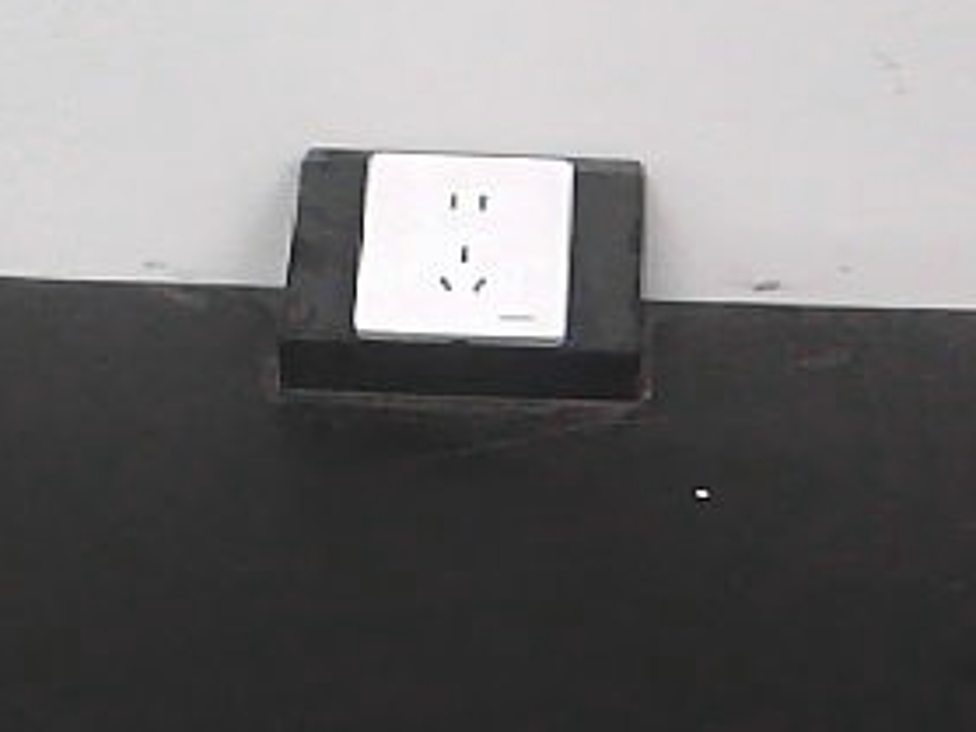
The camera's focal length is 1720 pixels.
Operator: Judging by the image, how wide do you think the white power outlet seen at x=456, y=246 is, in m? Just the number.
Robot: 0.084
